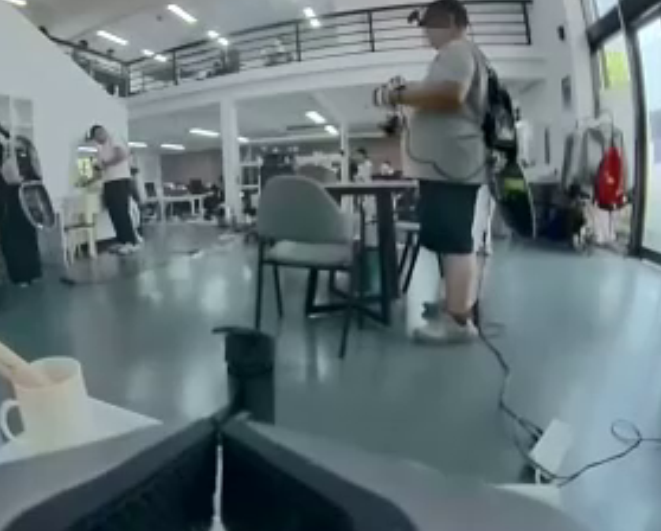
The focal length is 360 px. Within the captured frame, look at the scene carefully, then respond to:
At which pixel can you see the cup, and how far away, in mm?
[50,401], 304 mm

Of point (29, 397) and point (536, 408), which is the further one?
point (536, 408)

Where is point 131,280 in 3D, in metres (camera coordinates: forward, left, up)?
(2.677, 1.651, -0.148)

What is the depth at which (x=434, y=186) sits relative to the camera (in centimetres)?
176.0

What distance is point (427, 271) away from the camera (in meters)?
3.200

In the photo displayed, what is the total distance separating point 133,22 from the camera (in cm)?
657.9

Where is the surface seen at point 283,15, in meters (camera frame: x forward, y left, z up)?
(7.197, 0.803, 5.775)

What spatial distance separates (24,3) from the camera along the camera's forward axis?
4.739 m

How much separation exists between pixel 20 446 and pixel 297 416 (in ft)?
3.218

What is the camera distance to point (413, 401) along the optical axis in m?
1.321

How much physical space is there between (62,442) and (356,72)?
247.61 inches

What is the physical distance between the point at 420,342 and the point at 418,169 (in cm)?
84.7

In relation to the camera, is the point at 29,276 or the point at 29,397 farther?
the point at 29,276

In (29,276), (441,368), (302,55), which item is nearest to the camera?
(441,368)

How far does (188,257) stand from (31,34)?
3.232 m

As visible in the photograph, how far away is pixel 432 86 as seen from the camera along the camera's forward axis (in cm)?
154.1

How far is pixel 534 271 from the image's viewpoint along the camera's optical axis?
3244 mm

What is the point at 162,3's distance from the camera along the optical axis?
5901 mm
